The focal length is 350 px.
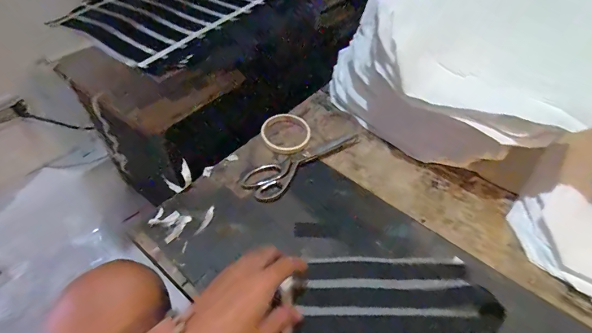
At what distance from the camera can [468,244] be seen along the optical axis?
0.523 meters

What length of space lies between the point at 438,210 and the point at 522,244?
0.123 meters

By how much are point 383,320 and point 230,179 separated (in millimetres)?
311

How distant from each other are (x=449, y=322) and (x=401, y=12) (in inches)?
18.64

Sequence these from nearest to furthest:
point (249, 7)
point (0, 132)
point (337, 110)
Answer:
point (249, 7) < point (337, 110) < point (0, 132)

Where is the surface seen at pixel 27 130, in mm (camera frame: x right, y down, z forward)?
(-779, -106, 1026)

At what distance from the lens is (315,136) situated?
2.142ft

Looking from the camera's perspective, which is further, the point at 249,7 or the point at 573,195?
the point at 249,7

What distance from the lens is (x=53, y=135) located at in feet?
3.493

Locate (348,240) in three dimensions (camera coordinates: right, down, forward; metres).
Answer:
(0.078, 0.109, 0.520)

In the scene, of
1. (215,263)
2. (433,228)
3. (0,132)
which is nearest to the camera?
(215,263)

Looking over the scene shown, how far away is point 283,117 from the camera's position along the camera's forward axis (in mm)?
674

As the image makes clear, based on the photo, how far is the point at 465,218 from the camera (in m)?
0.553

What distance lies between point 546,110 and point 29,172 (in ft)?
4.469

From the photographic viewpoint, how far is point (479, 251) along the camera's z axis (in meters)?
0.515

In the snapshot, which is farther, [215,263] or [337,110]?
[337,110]

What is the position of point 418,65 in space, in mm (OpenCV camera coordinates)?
(191, -158, 553)

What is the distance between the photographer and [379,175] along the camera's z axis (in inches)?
24.17

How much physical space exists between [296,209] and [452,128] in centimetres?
30.2

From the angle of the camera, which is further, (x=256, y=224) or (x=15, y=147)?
(x=15, y=147)

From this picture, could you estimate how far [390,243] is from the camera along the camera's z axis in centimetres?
51.6

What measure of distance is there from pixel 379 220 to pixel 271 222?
165 millimetres

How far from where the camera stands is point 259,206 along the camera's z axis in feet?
1.821
